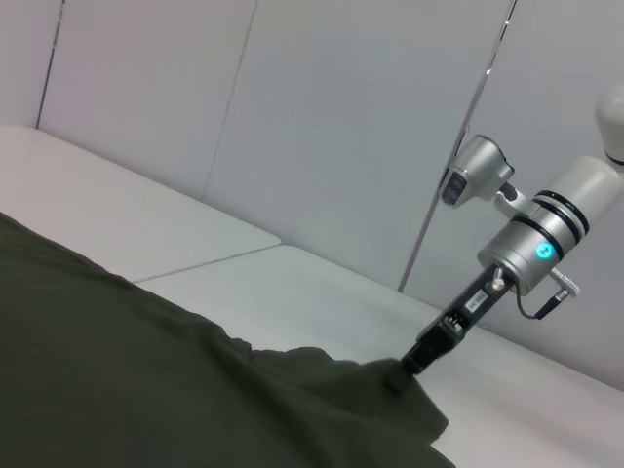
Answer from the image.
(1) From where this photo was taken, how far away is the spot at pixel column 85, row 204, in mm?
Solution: 784 mm.
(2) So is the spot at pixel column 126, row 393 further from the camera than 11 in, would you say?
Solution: Yes.
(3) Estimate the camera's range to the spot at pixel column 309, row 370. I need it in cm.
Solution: 53.2 cm.
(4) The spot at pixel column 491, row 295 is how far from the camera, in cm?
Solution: 51.0 cm.
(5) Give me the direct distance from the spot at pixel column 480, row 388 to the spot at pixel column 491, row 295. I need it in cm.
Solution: 17.1 cm.
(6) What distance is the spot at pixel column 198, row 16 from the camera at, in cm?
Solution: 95.4 cm.
